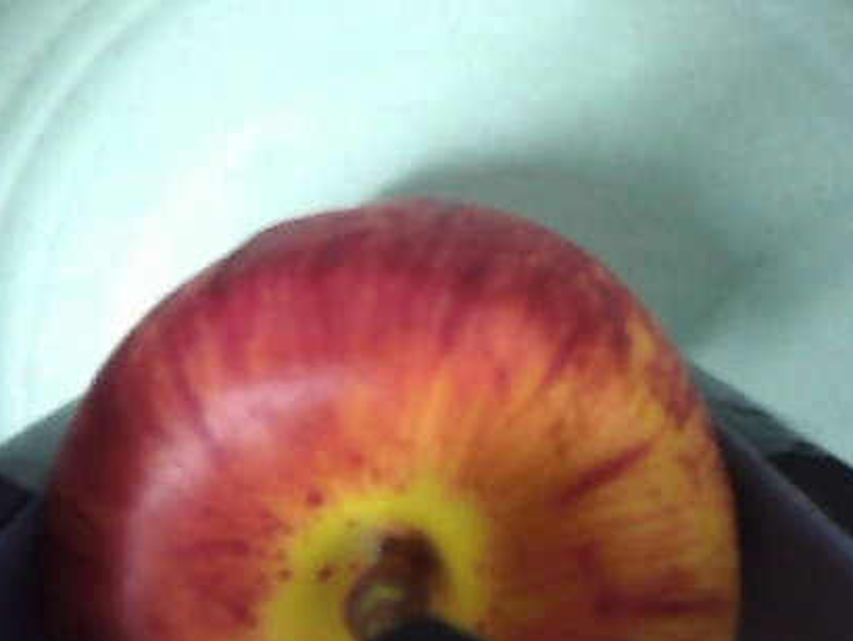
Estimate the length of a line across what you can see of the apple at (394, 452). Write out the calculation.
Physical size ~ 6.1 cm
Edges: (63, 452), (716, 452)
Size in pixels = 716 - 63 = 653 px
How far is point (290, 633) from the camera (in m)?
0.08
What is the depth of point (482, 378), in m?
0.08
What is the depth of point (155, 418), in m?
0.08
